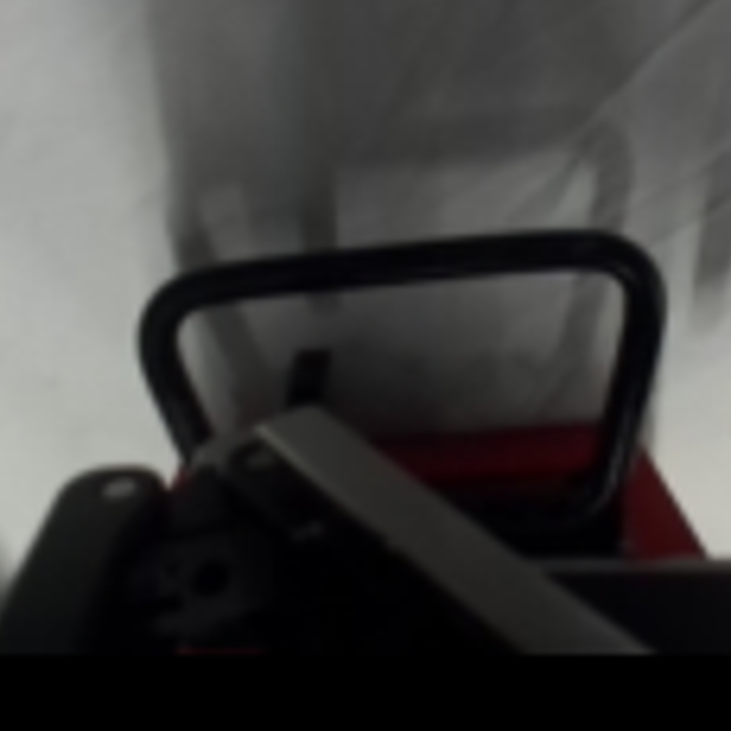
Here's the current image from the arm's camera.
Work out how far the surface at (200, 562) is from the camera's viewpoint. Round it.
About 11 cm.
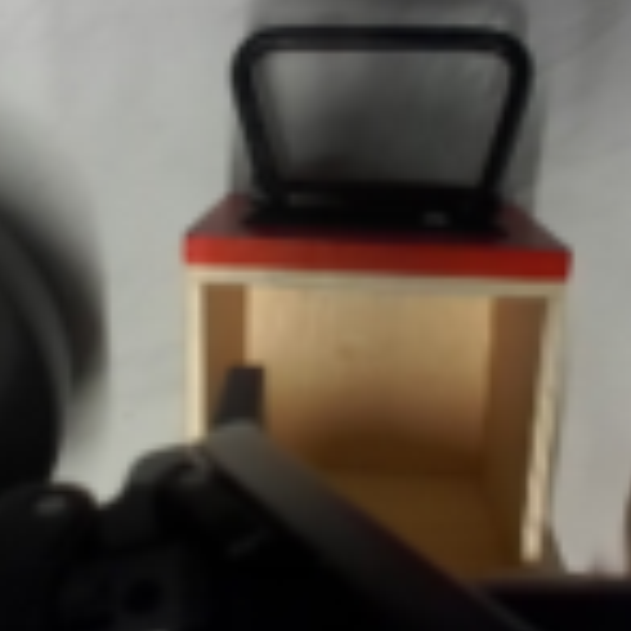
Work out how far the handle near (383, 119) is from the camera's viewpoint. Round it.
About 30 cm.
